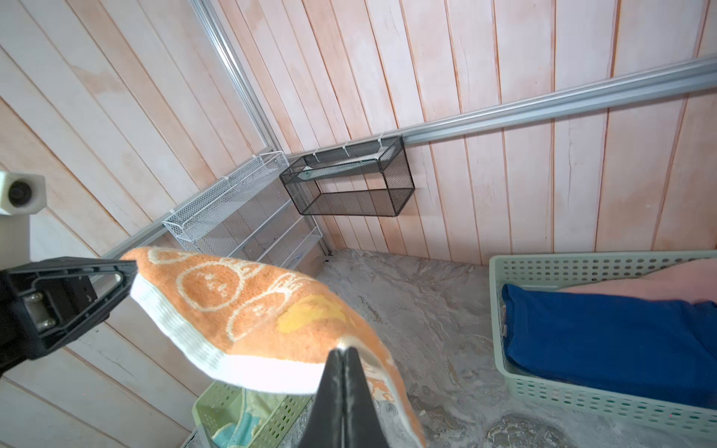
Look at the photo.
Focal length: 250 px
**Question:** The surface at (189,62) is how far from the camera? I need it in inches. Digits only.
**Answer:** 26.3

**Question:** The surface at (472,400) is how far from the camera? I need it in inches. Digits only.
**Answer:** 17.7

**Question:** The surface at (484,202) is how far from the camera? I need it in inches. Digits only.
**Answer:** 22.8

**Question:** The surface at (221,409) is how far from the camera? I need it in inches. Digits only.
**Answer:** 24.4

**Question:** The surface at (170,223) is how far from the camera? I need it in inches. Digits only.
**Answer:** 21.8

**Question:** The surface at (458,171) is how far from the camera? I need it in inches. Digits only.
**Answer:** 22.6

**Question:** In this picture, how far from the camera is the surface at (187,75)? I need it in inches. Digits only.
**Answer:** 26.2

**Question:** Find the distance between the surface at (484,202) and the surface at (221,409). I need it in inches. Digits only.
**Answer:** 31.1

